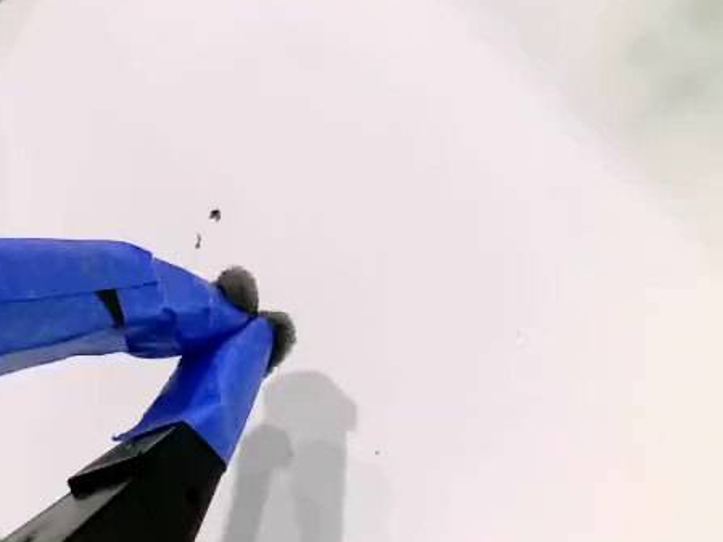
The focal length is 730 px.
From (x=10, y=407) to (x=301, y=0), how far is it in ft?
0.434

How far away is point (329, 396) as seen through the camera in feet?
0.518

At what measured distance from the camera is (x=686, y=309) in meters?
0.143

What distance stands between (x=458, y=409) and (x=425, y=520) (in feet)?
0.073

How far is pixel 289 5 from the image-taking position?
0.641ft

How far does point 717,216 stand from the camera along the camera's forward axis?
146mm

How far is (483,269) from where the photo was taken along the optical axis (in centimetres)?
15.6

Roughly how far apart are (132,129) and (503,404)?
125mm

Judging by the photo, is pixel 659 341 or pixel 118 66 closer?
pixel 659 341

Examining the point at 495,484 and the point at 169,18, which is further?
the point at 169,18

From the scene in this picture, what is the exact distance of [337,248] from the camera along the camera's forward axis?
0.550ft

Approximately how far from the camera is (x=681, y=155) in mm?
151

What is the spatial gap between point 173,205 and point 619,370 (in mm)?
113

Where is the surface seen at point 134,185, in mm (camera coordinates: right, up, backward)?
(-61, 23, -193)

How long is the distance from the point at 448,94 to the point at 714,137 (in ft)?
0.183

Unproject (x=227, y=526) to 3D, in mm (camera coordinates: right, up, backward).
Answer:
(-29, -55, -156)

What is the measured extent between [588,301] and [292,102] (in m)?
0.088

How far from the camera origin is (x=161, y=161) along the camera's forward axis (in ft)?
0.632

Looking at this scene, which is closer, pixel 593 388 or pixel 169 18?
pixel 593 388

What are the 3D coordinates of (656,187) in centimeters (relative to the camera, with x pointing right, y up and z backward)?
(5.9, 1.7, -15.1)

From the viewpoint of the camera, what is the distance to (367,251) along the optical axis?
0.542ft
